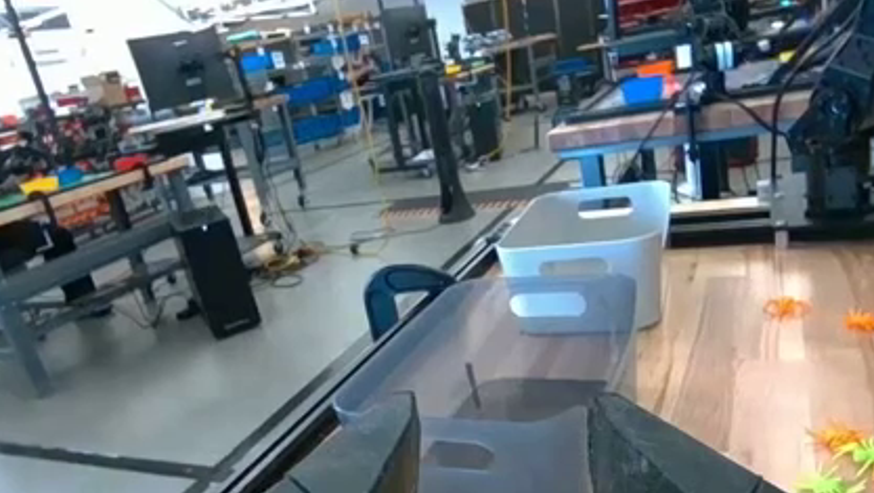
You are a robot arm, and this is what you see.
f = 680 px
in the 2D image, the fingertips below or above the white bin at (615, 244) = below
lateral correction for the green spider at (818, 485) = right
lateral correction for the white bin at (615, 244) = right
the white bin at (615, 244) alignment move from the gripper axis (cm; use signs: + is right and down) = [11.8, 7.7]
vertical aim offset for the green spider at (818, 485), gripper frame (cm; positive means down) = 15.0
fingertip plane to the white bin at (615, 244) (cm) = 42.1
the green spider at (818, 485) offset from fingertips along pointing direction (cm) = 20.2
